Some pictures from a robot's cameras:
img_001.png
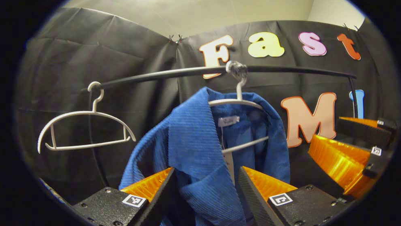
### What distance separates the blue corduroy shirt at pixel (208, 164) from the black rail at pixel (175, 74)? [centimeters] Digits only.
19.9

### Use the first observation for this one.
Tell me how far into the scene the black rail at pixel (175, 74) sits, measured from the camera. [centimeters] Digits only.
25.2

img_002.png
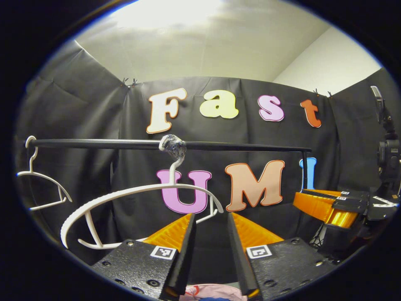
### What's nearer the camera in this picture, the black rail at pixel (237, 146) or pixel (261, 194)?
black rail at pixel (237, 146)

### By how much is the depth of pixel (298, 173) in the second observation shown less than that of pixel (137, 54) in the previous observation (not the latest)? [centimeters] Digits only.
11.5

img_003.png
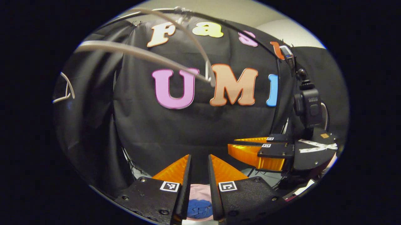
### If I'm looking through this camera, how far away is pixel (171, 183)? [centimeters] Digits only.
6.2

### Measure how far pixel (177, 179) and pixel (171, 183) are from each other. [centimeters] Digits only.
1.3

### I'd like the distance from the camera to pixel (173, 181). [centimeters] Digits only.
7.0

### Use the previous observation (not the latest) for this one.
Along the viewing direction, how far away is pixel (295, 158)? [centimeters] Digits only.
67.1

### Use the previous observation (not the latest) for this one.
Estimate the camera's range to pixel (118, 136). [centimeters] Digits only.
79.4

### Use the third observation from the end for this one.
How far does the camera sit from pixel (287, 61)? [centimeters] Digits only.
57.8

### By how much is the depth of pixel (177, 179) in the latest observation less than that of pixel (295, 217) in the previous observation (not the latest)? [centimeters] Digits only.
42.8

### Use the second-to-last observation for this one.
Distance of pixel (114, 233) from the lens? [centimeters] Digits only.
57.9

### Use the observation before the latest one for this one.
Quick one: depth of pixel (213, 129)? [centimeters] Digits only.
74.8

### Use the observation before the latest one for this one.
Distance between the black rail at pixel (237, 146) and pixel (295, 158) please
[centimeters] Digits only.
63.6

